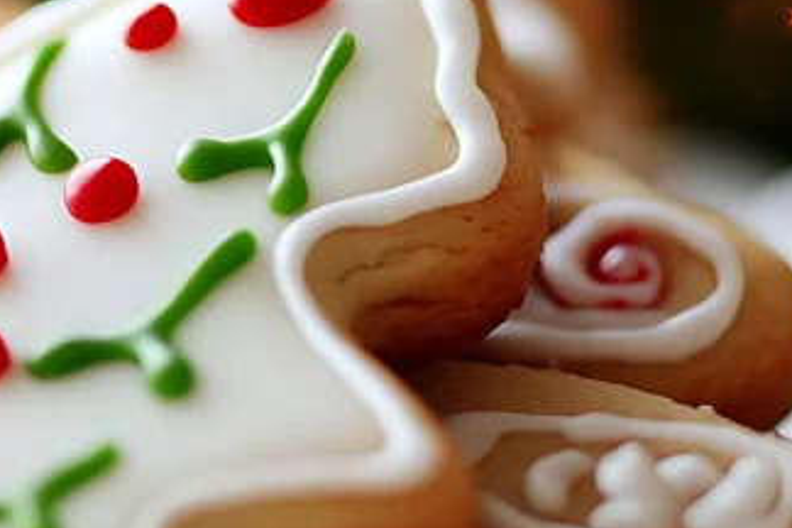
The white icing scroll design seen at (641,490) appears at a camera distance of 22 cm.
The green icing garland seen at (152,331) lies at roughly 22 cm from the camera.
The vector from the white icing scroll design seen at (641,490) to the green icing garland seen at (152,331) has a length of 3 cm.
